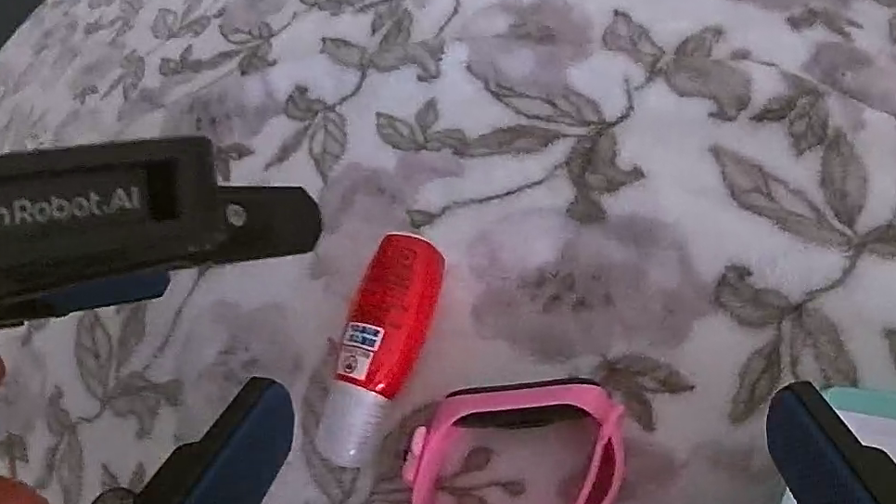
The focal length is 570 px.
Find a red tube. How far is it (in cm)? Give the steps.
Position in the image: (381, 342)
Opposite edges: (339, 336), (416, 365)
Size in the image = sqrt((416 - 339)^2 + (365 - 336)^2) = 82 px
Real size ≈ 2.5 cm
Depth = focal length * real size / size in the image = 570 * 2.5 / 82 = 17.4 cm
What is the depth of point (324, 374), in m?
0.178
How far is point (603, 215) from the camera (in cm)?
19.0
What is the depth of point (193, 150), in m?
0.093
